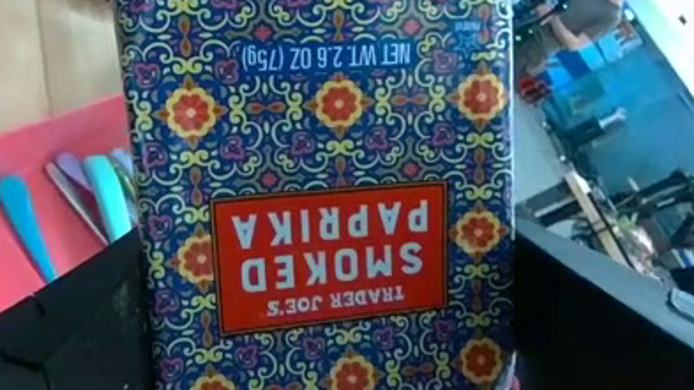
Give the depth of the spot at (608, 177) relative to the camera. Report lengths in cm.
430.5 cm
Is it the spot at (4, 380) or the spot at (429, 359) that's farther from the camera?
The spot at (429, 359)
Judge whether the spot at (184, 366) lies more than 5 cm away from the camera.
Yes
